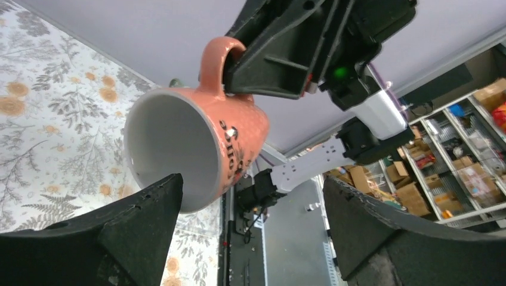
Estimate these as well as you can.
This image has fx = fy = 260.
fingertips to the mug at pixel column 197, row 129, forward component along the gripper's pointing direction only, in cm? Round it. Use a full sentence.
The forward distance from the fingertips along the gripper's axis to the mug at pixel column 197, row 129 is 2 cm.

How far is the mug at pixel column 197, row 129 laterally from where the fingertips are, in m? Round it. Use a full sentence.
The left/right displacement of the mug at pixel column 197, row 129 relative to the tool tip is 0.03 m to the left.

